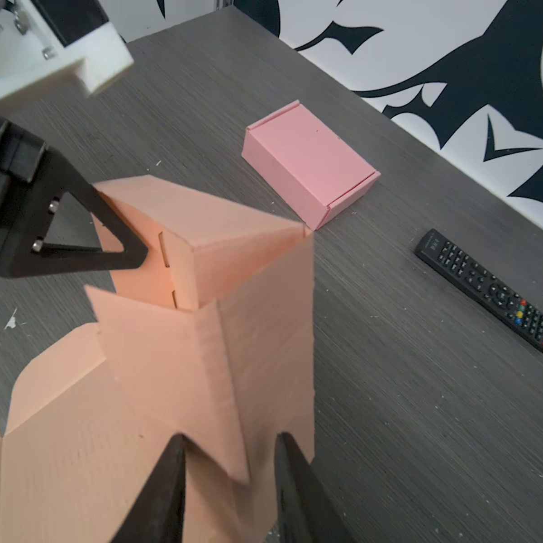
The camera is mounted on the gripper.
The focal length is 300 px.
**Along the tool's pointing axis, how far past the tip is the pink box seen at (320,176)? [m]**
0.327 metres from the fingertips.

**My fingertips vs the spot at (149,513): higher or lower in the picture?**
In the picture, the fingertips appear higher than the spot at (149,513).

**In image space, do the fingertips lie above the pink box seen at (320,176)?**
No.

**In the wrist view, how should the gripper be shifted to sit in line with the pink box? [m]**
The move is 0.113 metres right and 0.020 metres up.

